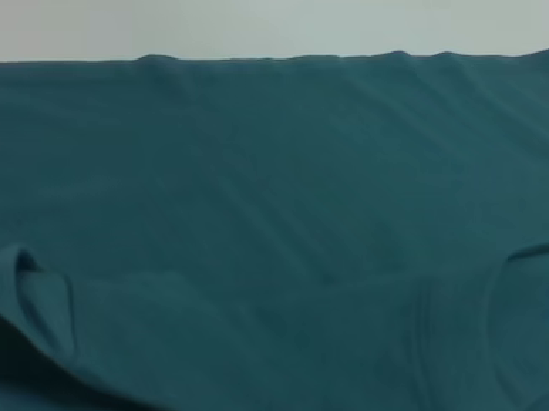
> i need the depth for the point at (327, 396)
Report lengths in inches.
approx. 12.1 inches
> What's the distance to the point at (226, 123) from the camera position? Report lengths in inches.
approx. 18.8 inches
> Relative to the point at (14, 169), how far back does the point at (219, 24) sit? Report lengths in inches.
approx. 8.6 inches
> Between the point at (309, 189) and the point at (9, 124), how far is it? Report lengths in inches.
approx. 6.0 inches
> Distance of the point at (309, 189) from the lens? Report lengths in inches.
approx. 17.1 inches
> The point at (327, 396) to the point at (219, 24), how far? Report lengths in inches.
approx. 14.3 inches
